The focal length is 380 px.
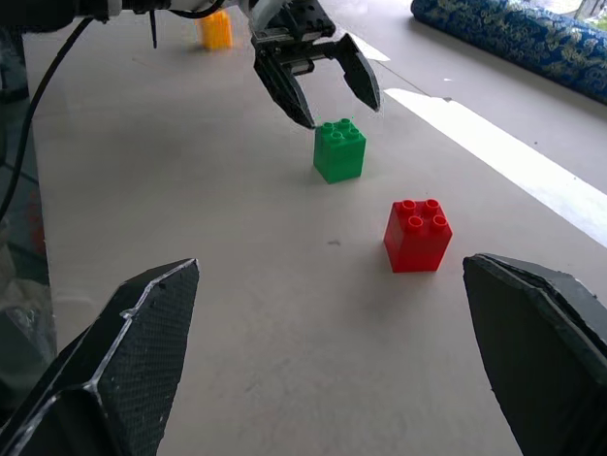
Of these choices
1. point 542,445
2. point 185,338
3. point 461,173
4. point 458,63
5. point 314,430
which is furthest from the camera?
point 458,63

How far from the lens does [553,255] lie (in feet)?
0.854

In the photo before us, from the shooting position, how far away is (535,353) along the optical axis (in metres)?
0.069

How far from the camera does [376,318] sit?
22.7cm

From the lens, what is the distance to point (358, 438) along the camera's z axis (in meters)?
0.181

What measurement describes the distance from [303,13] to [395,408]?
29.3 centimetres

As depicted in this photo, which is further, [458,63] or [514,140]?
[458,63]

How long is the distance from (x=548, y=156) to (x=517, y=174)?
0.051m

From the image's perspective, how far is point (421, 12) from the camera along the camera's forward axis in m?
0.599

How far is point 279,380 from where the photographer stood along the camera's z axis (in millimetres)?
199

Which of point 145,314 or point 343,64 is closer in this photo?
point 145,314

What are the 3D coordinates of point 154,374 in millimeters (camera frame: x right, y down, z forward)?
(-28, 28, 72)

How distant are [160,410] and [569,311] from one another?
0.078 meters

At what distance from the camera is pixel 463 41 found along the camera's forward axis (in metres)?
0.563

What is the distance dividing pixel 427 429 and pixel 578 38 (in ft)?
1.742

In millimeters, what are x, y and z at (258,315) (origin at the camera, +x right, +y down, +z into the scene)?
(-27, 52, 225)

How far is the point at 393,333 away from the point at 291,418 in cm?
7.4

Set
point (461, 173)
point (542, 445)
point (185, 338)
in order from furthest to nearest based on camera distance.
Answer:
point (461, 173) > point (185, 338) > point (542, 445)

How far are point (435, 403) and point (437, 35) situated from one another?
1.768 feet

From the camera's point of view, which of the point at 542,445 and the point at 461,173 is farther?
the point at 461,173

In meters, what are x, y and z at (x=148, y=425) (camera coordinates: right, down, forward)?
(-0.028, 0.036, 0.069)

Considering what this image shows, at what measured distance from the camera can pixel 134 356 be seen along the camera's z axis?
65 mm

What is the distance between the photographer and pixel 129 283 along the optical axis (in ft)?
0.253
